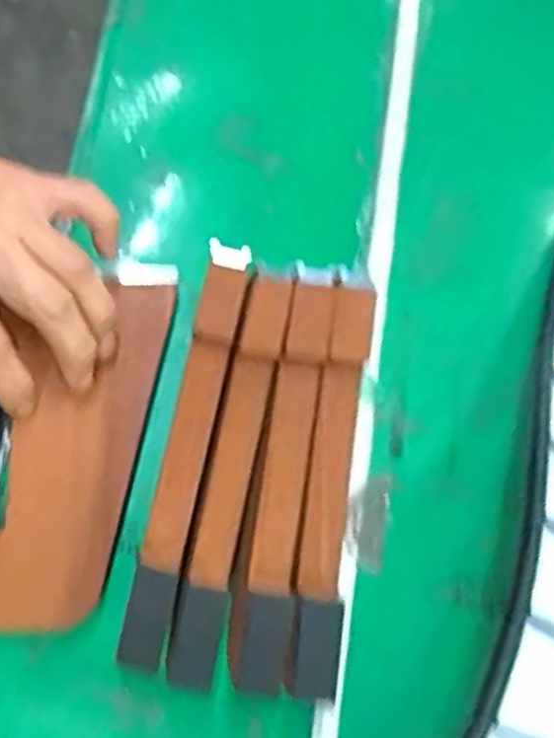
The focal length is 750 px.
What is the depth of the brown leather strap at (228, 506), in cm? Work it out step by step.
Edge pixels: (276, 276), (186, 686)
True size ~ 15.0 cm
Size in the image = sqrt((276 - 186)**2 + (686 - 276)**2) = 420 px
Depth = focal length * true size / size in the image = 750 * 15.0 / 420 = 26.8 cm
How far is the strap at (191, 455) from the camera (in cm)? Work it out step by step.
Edge pixels: (233, 247), (136, 668)
True size ~ 15.6 cm
Size in the image = sqrt((233 - 136)**2 + (668 - 247)**2) = 432 px
Depth = focal length * true size / size in the image = 750 * 15.6 / 432 = 27.1 cm
